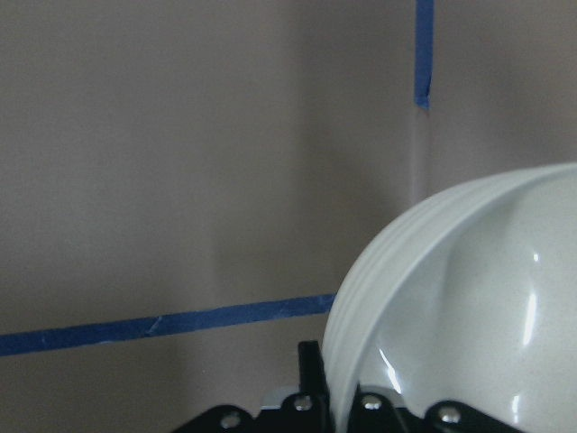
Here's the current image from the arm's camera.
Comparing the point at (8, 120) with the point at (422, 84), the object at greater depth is the point at (422, 84).
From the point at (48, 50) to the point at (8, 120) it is 3.3 cm.
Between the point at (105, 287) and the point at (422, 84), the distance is 18.1 cm.
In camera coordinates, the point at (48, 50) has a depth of 17.2 cm.
